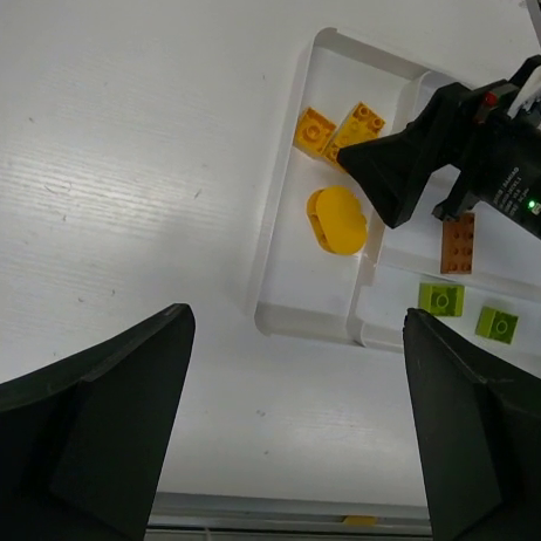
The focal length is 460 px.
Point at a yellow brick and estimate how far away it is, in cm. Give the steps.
Location: (315, 130)
Endpoints: (301, 150), (322, 115)
Size in pixels = sqrt((322 - 301)^2 + (150 - 115)^2) = 41 px
Actual size: about 3.7 cm
Distance = focal length * actual size / size in pixels = 460 * 3.7 / 41 = 41.5 cm
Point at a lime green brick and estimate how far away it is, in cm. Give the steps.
Location: (497, 324)
Endpoints: (478, 319), (514, 331)
Size in pixels = sqrt((514 - 478)^2 + (331 - 319)^2) = 38 px
Actual size: about 3.8 cm
Distance = focal length * actual size / size in pixels = 460 * 3.8 / 38 = 46.0 cm
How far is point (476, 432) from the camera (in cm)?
8.1
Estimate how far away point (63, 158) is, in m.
0.369
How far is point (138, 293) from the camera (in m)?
0.394
